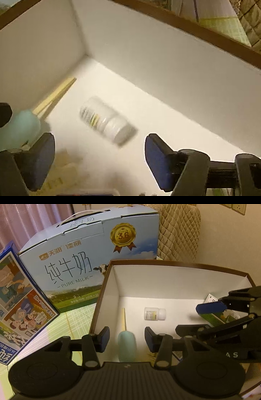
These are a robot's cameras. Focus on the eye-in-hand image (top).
longest dimension the small pill bottle at pixel (x=108, y=119)
I'd guess 59 millimeters.
Measure the width of the small pill bottle at pixel (x=108, y=119) from the image.
The small pill bottle at pixel (x=108, y=119): about 28 millimeters.
From the camera, how far is the small pill bottle at pixel (x=108, y=119)?
The small pill bottle at pixel (x=108, y=119) sits about 251 millimeters away.
